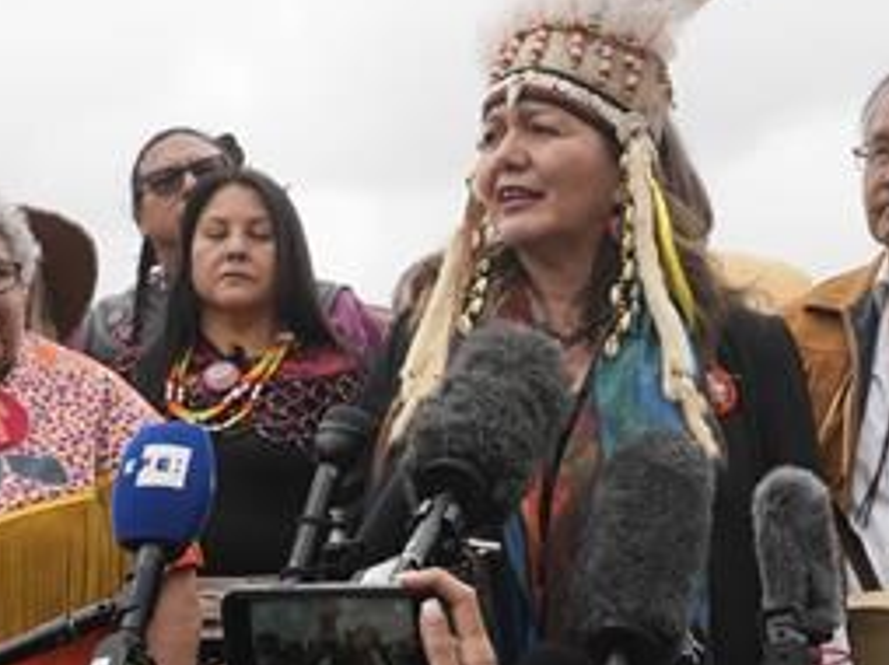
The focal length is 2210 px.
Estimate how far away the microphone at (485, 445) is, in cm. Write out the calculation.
Opposite edges: (539, 331), (406, 566)
Real size parallel to the image plane ≈ 21.5 cm
Size in the image = √((539 - 406)² + (566 - 331)²) = 270 px
Depth = focal length × real size / size in the image = 2210 × 21.5 / 270 = 176.0 cm
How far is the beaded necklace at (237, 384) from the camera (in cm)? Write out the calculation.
Opposite edges: (164, 383), (285, 360)
Real size parallel to the image plane ≈ 15.9 cm
Size in the image = √((285 - 164)² + (383 - 360)²) = 123 px
Depth = focal length × real size / size in the image = 2210 × 15.9 / 123 = 285.7 cm
